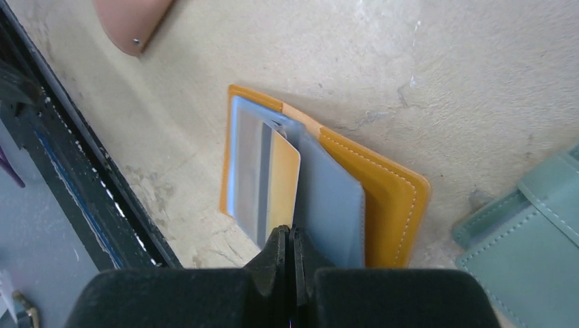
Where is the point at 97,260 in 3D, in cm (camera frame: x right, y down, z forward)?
(-24.9, 11.7, 37.1)

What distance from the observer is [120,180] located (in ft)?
1.056

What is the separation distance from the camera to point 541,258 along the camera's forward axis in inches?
4.63

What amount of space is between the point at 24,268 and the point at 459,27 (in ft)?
2.378

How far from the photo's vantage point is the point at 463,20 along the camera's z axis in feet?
0.449

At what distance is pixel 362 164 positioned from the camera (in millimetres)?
116

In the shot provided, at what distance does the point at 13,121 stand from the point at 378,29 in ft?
1.660

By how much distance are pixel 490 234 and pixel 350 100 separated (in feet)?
0.318

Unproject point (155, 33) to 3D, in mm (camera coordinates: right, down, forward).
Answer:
(-114, -110, 240)

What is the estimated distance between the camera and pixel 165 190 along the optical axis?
0.280 metres

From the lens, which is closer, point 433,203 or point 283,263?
point 283,263

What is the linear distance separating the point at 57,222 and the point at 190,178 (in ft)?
0.969

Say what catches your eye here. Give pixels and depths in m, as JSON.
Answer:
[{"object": "green wallet", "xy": [526, 226], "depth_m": 0.119}, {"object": "desk", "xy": [410, 61], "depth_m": 0.152}, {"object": "card holder", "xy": [392, 198], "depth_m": 0.108}]

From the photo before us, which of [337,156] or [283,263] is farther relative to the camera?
[337,156]

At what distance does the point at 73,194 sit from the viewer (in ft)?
1.201

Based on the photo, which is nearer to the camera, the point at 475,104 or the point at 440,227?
the point at 475,104

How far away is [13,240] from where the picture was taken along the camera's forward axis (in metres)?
0.524

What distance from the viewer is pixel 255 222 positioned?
0.188m
